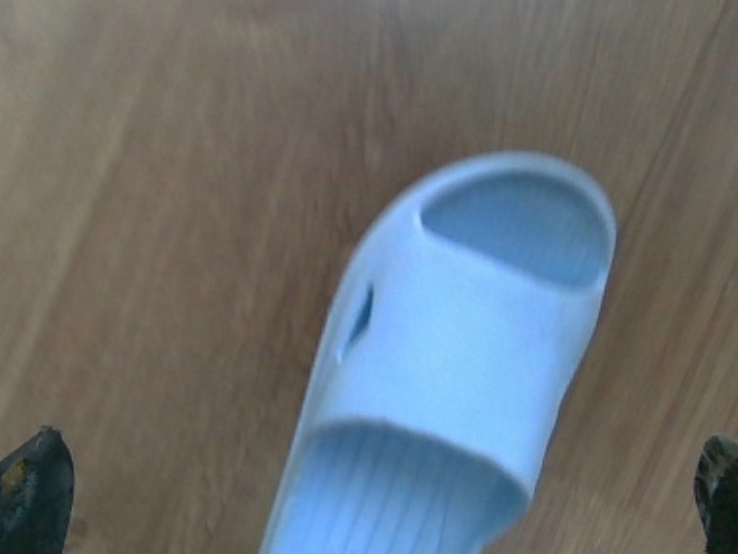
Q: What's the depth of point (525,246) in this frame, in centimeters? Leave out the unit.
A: 31.8
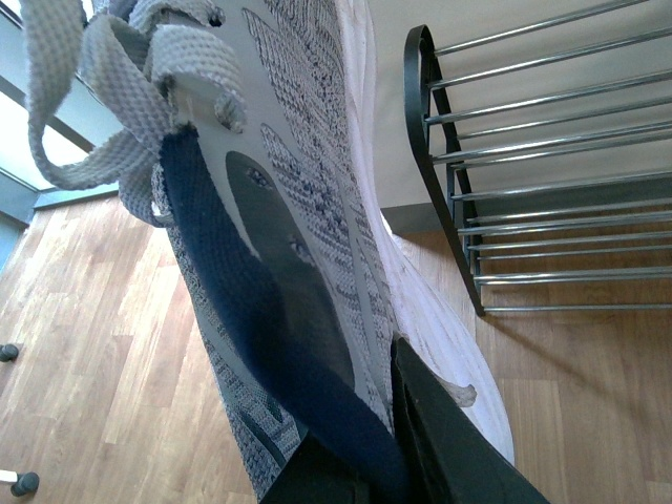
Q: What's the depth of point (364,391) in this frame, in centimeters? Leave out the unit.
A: 7.5
